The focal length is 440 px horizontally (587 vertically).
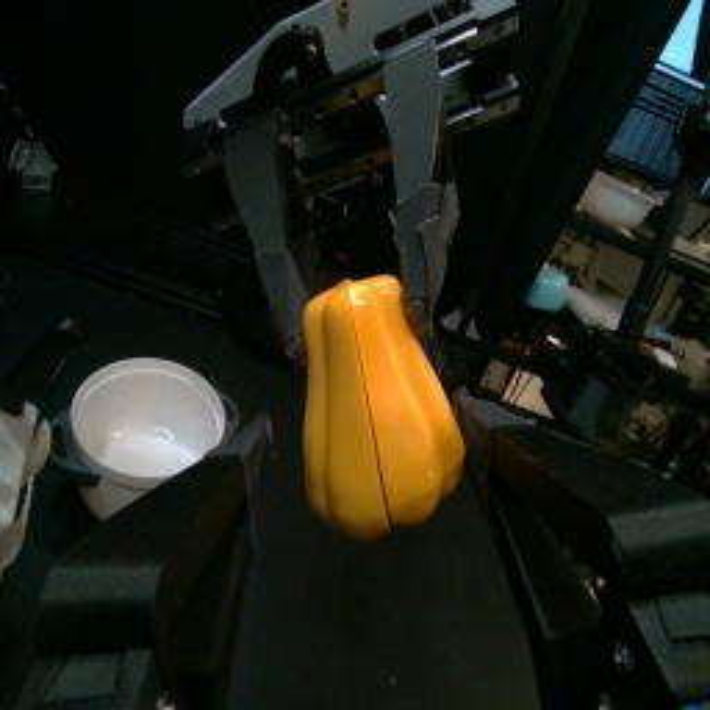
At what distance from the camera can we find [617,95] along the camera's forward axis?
584mm

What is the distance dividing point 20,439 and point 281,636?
0.691ft

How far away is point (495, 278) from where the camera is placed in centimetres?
76.8

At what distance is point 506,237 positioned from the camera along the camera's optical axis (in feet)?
2.42

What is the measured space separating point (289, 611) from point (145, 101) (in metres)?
0.58

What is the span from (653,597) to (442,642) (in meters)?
0.36

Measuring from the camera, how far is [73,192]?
2.191 feet

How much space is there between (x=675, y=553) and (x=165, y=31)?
71.4 centimetres

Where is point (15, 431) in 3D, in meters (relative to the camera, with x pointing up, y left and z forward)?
(-0.030, 0.184, 0.233)

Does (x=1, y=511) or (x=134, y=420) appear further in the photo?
(x=134, y=420)

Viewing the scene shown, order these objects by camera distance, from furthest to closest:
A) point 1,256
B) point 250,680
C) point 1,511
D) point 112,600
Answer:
point 1,256, point 250,680, point 1,511, point 112,600

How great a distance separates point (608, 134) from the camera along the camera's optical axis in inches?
23.58

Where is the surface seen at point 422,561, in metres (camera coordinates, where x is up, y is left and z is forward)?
(-0.157, -0.068, 0.445)

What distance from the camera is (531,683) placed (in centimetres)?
39.1

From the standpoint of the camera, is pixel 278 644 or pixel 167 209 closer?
pixel 278 644

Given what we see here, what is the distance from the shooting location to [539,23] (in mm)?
603

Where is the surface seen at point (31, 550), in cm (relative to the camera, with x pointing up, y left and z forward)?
(-10.7, 23.9, 31.7)

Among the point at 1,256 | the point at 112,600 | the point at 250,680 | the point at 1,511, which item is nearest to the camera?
the point at 112,600

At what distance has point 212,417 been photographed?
1.327 ft

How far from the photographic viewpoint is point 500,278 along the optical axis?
0.76 m

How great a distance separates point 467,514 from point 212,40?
58.7 cm

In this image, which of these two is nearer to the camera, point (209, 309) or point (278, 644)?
point (278, 644)

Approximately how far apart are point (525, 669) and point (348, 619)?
0.565ft
